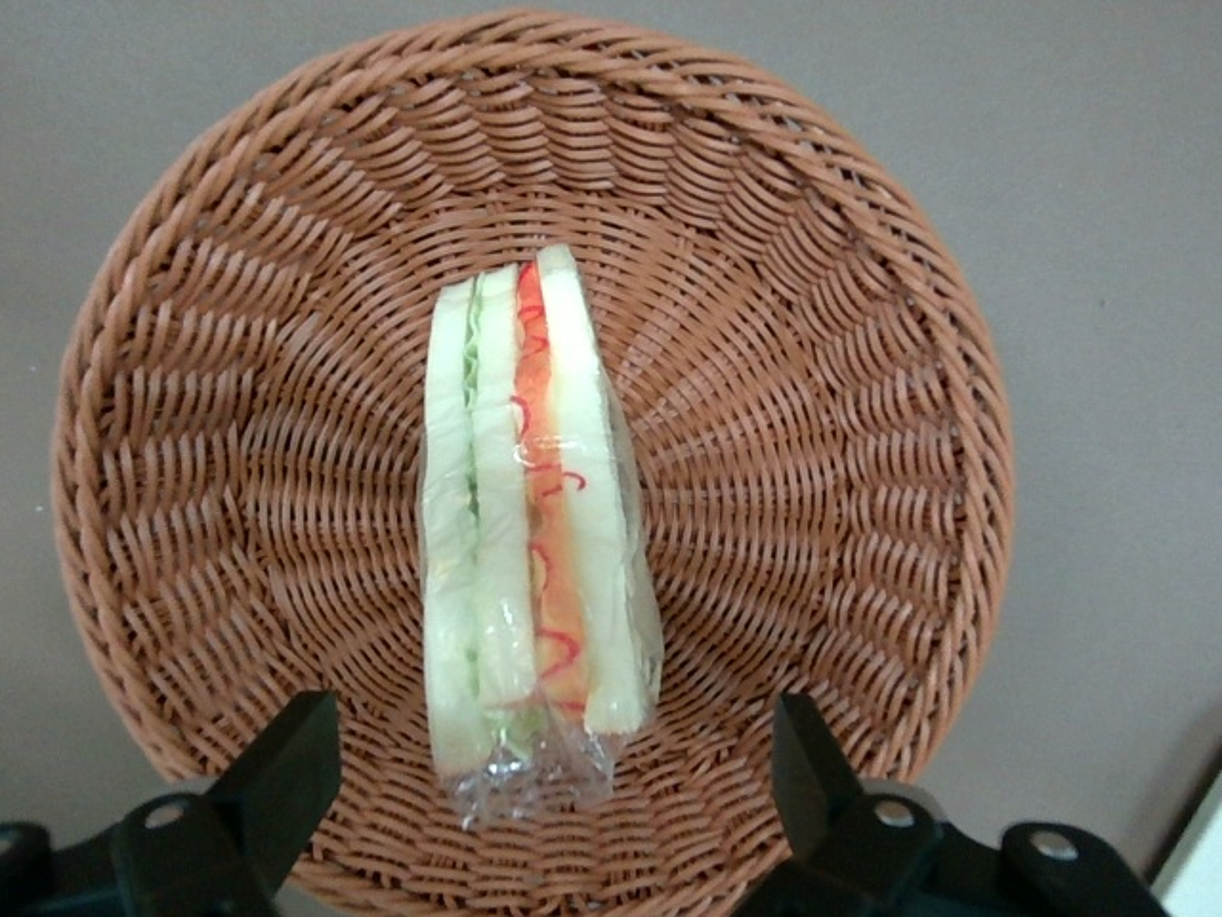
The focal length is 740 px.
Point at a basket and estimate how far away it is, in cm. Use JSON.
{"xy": [799, 362], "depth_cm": 26.0}
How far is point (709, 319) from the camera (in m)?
0.255
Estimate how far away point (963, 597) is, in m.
0.223
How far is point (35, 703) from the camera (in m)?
0.289
